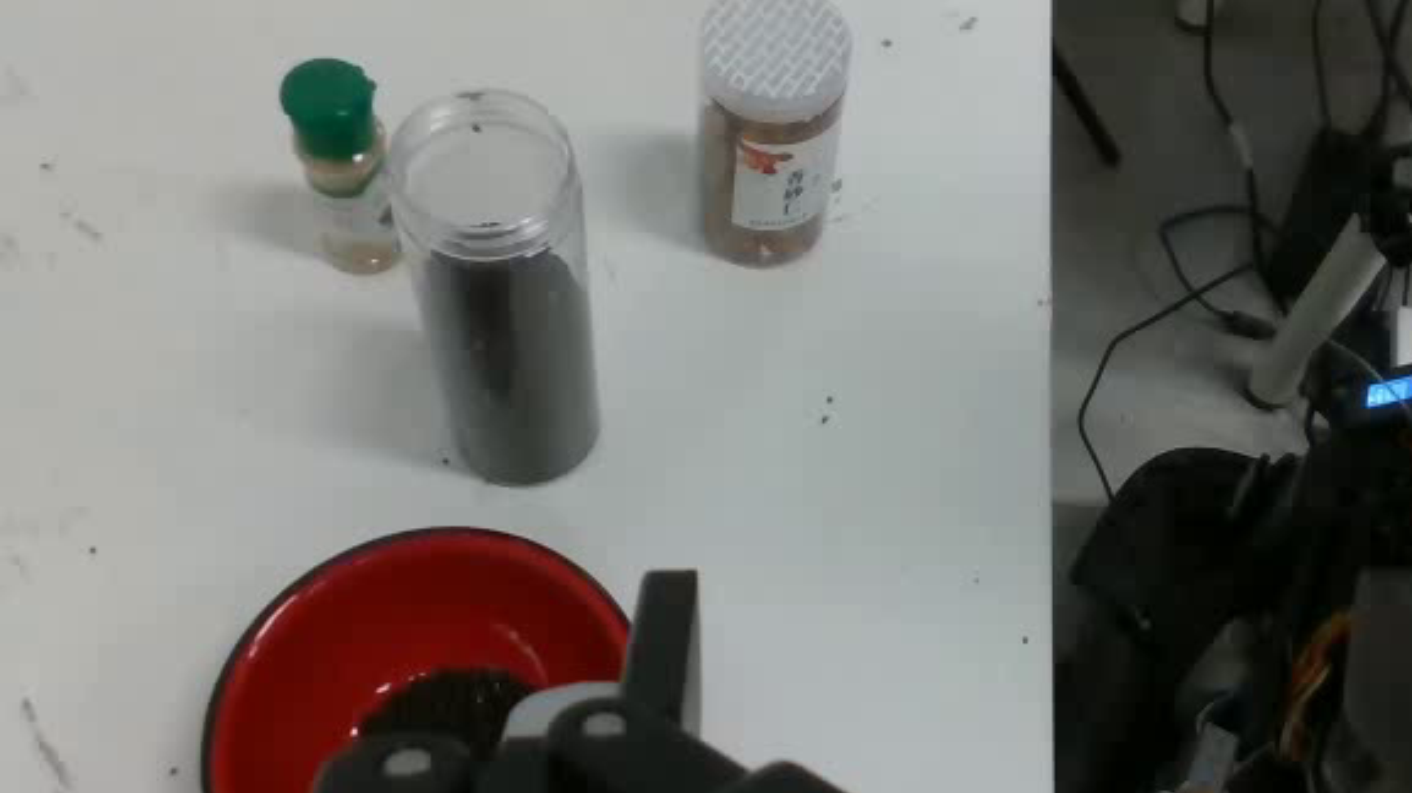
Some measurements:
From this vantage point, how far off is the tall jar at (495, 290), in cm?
51.1
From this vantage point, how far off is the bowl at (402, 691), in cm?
57.9
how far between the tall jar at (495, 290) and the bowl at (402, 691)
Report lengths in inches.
6.8
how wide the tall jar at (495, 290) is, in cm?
6.0
